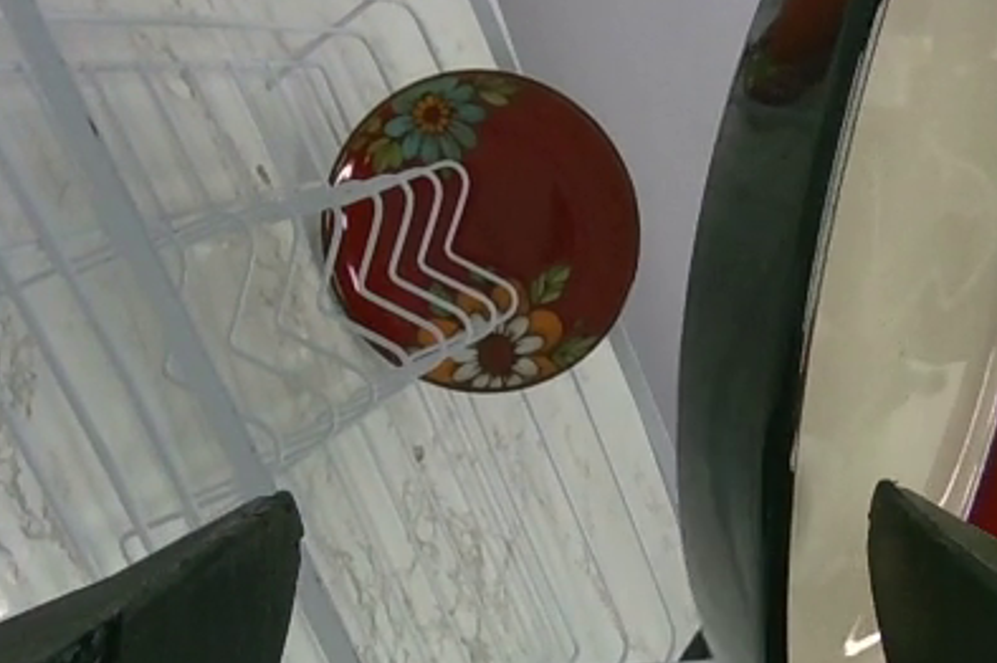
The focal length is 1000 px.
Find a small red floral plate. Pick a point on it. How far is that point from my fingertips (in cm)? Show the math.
Where the fingertips would meet: pixel (577, 510), depth: about 14.9 cm
Small red floral plate: pixel (487, 231), depth: about 49.7 cm
Forward = object depth - fingertip depth = 49.7 - 14.9 = 34.8 cm
Right of the fingertips: about -4.9 cm
Down from the fingertips: about -9.6 cm
Total distance = sqrt(forward^2 + right^2 + down^2) = sqrt(34.8^2 + (-4.9)^2 + (-9.6)^2) = 36.4 cm
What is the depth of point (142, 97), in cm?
42.6
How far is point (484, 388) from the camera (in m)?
0.52
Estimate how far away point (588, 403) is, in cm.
76.7
